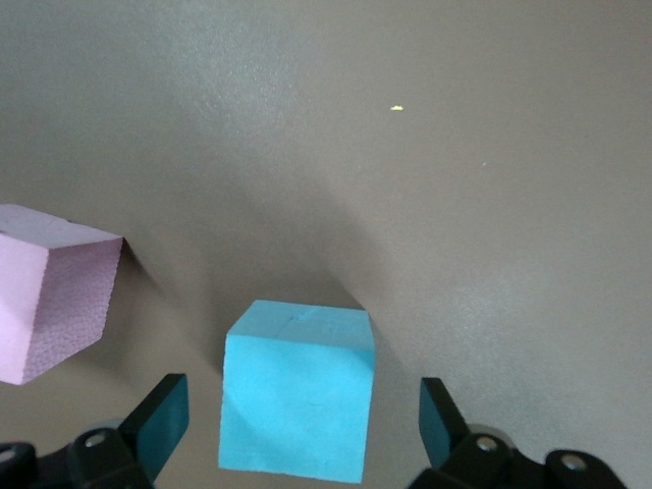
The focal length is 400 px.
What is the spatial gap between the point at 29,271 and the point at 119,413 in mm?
109

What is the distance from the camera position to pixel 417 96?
204mm

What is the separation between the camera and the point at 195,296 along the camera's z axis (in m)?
0.22

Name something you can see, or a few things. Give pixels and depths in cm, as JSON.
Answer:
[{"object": "pink block", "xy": [51, 290], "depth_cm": 16.6}]

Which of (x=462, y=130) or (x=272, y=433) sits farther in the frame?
(x=462, y=130)

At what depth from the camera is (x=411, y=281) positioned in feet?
0.70

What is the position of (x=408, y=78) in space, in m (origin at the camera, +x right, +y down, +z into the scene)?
(0.041, -0.088, 0.203)

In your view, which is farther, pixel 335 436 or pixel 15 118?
pixel 15 118

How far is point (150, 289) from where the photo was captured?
8.57 inches

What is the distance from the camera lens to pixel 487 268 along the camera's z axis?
0.21 metres

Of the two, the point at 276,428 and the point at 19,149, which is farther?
the point at 19,149

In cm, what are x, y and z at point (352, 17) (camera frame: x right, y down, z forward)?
(1.2, -11.8, 20.1)

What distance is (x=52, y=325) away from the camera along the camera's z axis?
0.17m

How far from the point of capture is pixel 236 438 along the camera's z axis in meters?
0.16

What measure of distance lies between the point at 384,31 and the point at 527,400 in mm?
215

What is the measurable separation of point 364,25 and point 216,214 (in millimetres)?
124

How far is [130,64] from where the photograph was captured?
205 millimetres

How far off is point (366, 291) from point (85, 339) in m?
0.15
